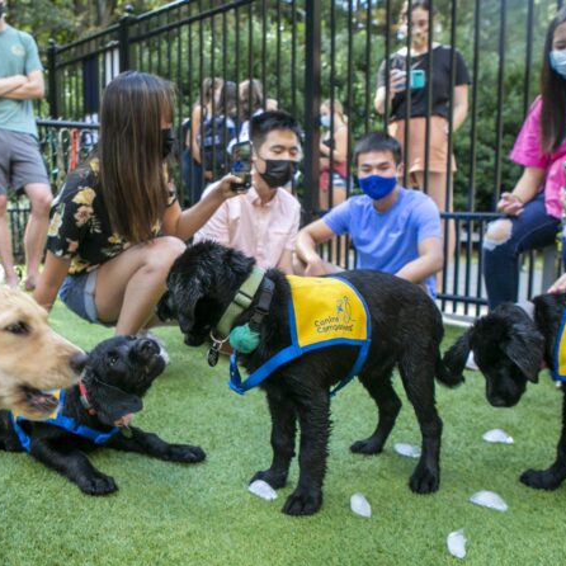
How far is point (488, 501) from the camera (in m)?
2.480
